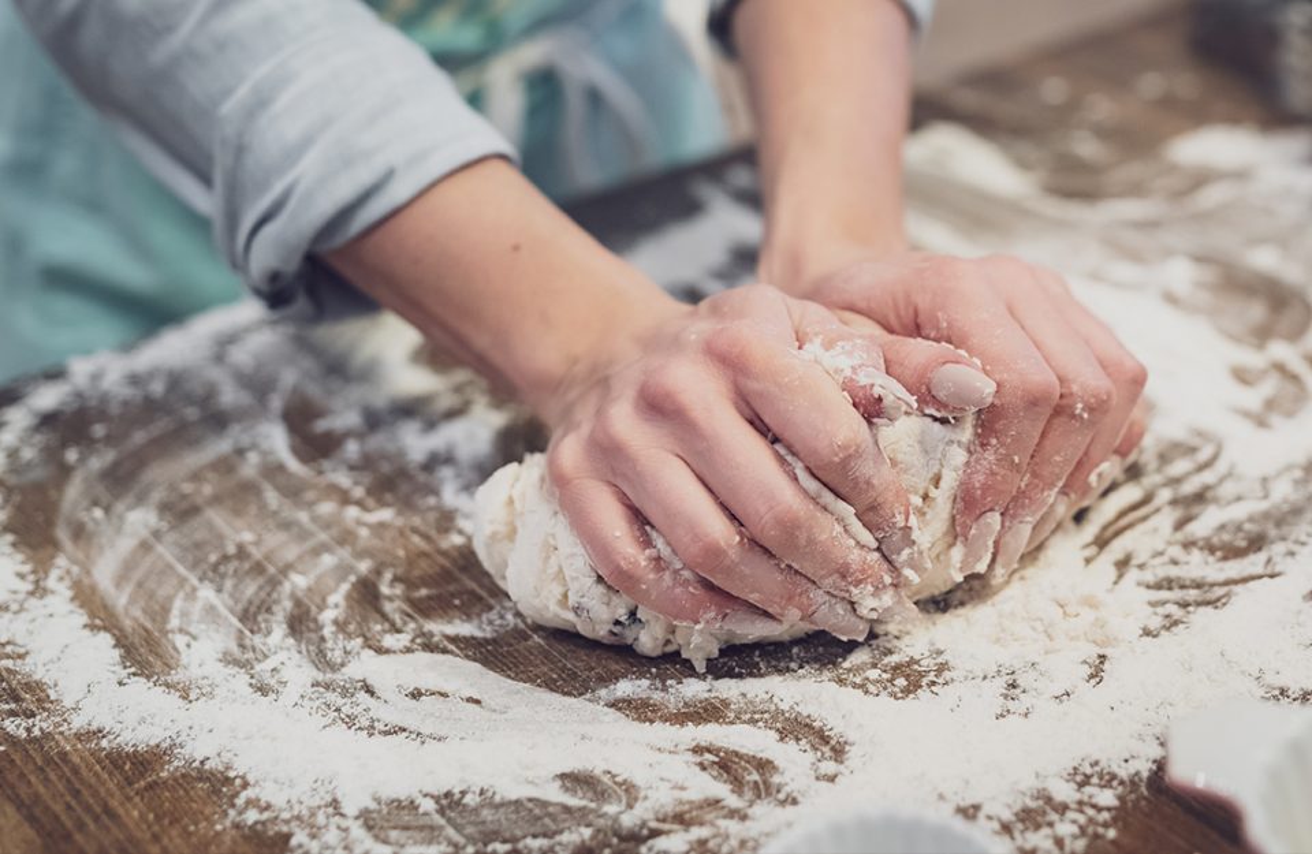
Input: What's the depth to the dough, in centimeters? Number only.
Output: 85.3
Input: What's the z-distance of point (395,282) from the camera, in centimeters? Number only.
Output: 96.6
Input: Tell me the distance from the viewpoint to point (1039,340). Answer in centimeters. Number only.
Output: 86.8
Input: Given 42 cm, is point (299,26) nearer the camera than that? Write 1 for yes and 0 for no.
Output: 0
